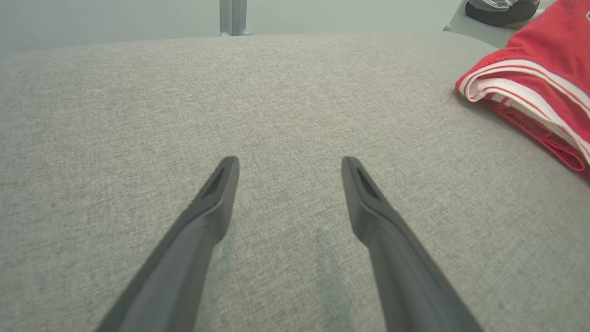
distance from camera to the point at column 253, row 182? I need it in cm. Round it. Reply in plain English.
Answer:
From where the picture was taken, the point at column 253, row 182 is about 14 cm away.
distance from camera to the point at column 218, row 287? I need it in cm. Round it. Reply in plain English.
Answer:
From where the picture was taken, the point at column 218, row 287 is about 10 cm away.
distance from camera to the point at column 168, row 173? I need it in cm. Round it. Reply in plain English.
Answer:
From where the picture was taken, the point at column 168, row 173 is about 13 cm away.
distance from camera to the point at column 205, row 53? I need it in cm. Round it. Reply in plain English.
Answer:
From where the picture was taken, the point at column 205, row 53 is about 22 cm away.
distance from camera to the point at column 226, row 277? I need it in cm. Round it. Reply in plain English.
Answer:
From where the picture was taken, the point at column 226, row 277 is about 11 cm away.
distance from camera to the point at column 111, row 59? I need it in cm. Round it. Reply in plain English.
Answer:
From where the picture was taken, the point at column 111, row 59 is about 20 cm away.
